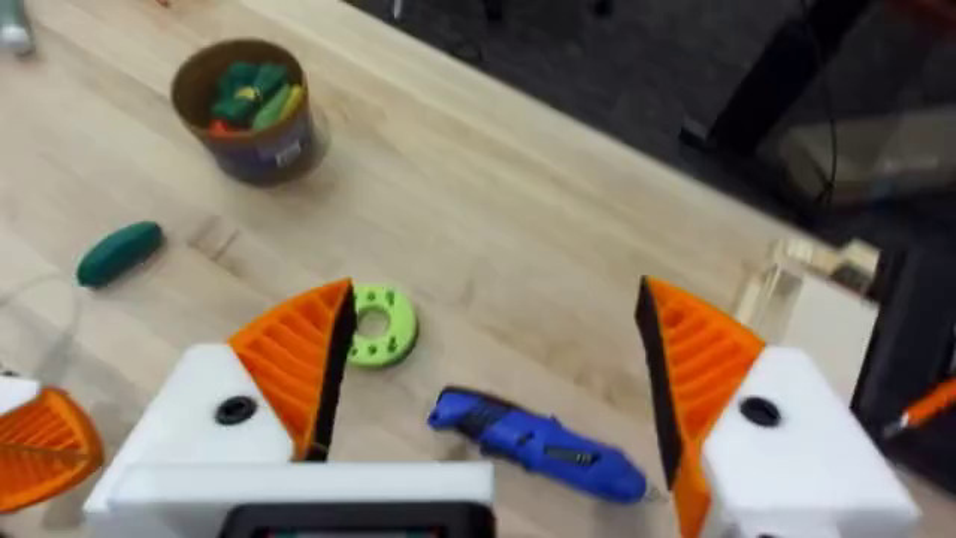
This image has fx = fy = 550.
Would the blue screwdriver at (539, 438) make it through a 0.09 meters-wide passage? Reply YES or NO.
YES.
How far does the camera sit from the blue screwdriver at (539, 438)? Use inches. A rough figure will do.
About 19 inches.
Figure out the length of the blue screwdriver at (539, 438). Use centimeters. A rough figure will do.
About 20 centimeters.
